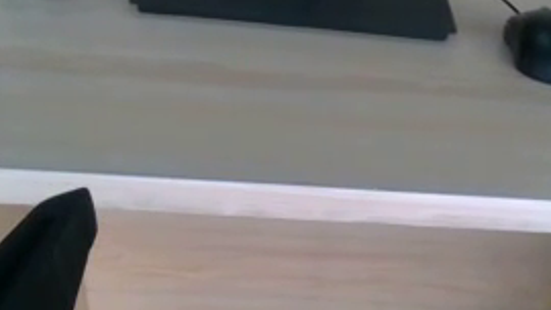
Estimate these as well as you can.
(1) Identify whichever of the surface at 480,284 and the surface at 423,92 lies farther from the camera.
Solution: The surface at 480,284 is the farther one.
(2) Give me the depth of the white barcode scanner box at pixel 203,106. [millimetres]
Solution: The camera can't see the white barcode scanner box from here.
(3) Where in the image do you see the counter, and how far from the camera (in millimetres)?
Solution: 266,123, 329 mm
